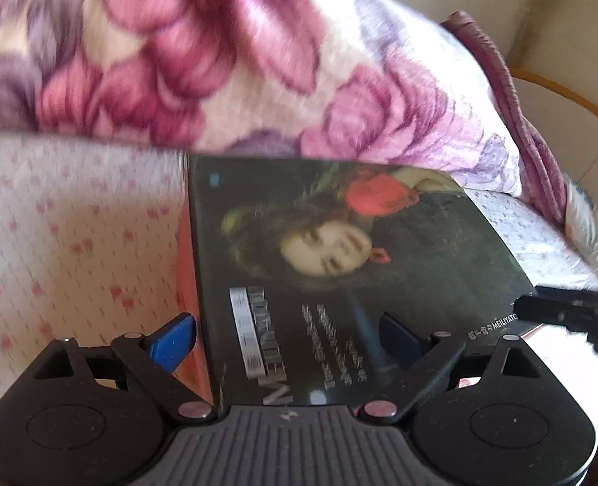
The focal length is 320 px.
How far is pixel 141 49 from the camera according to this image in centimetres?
31.7

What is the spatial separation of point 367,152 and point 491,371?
1.507ft

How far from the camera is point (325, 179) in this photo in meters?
0.230

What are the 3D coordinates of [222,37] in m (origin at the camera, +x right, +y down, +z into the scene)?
(-0.097, -0.268, 0.340)

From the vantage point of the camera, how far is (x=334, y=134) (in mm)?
447

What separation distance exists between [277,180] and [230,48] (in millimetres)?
254

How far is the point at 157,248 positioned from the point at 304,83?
0.282 metres

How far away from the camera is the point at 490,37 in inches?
43.63

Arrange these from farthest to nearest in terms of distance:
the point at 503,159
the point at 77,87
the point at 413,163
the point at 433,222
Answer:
the point at 503,159 → the point at 413,163 → the point at 77,87 → the point at 433,222

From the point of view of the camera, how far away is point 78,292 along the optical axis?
0.770 ft

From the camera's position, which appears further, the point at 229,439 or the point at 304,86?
the point at 304,86

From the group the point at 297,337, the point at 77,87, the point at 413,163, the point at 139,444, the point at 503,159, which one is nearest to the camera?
the point at 139,444

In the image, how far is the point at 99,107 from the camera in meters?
0.339

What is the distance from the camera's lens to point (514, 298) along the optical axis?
0.187 meters

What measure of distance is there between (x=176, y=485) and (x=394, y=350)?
0.347 feet

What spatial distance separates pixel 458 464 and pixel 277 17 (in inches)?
18.29

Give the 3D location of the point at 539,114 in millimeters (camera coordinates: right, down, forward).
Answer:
(1095, -575, 1032)

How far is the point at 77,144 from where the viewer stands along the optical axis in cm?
37.0

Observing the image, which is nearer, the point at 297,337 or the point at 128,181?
the point at 297,337

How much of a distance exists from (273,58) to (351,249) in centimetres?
30.2

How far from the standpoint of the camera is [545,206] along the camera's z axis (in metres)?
0.753

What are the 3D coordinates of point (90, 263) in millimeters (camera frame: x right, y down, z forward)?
(-202, 20, 259)

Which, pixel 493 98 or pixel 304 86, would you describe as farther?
pixel 493 98
